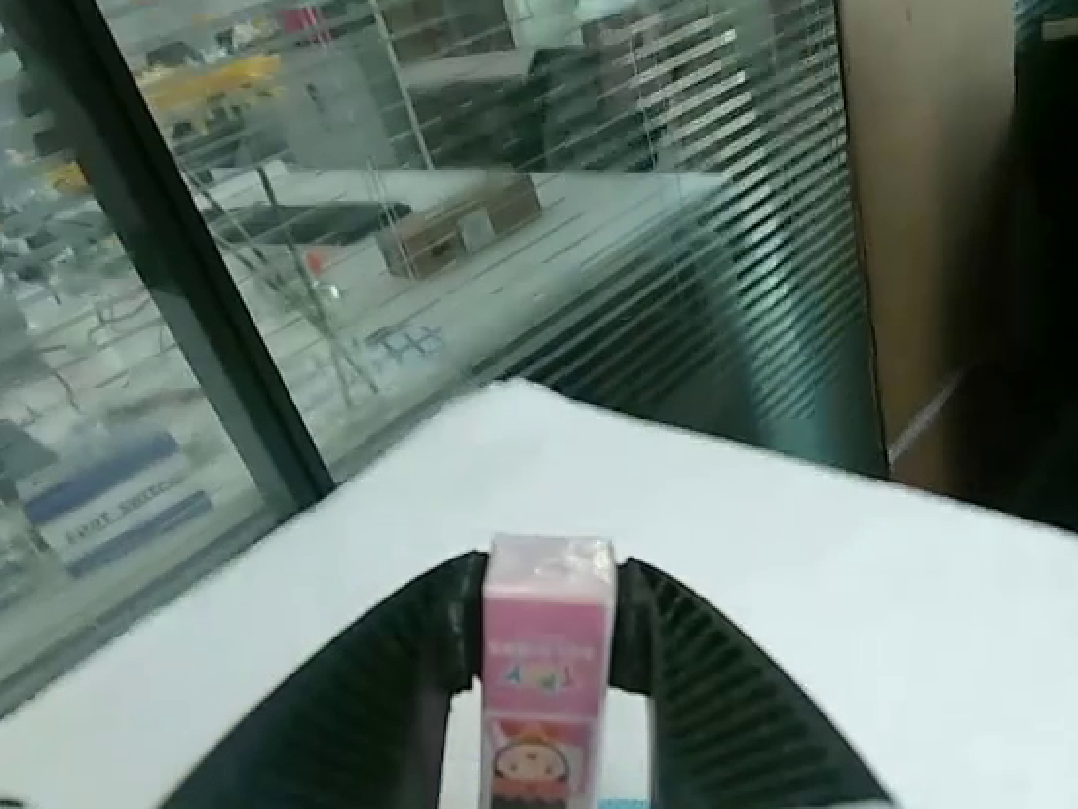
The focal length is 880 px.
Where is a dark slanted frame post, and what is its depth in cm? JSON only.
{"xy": [154, 238], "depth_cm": 60.4}
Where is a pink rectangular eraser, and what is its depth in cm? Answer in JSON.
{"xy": [539, 724], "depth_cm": 12.9}
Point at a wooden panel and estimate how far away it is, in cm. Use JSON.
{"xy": [924, 195], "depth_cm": 126.5}
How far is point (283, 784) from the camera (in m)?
0.08
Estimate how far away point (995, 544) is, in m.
0.47
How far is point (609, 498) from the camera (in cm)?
58.2
